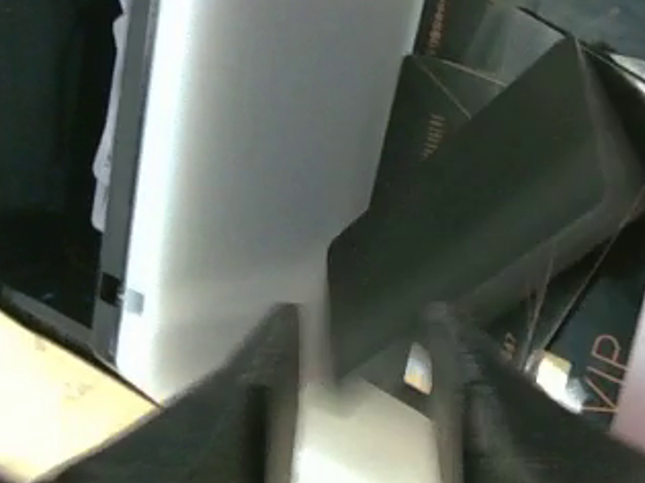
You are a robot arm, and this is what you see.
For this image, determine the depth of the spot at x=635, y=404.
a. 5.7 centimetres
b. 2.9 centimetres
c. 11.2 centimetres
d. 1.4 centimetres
c

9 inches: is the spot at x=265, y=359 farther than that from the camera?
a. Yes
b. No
b

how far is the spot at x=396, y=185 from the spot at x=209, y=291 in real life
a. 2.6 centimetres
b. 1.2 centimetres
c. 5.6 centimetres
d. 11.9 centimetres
c

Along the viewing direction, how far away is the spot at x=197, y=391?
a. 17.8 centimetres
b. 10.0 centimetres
b

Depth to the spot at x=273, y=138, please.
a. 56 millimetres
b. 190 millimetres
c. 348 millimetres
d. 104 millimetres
b

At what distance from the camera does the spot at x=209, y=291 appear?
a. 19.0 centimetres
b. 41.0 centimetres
a

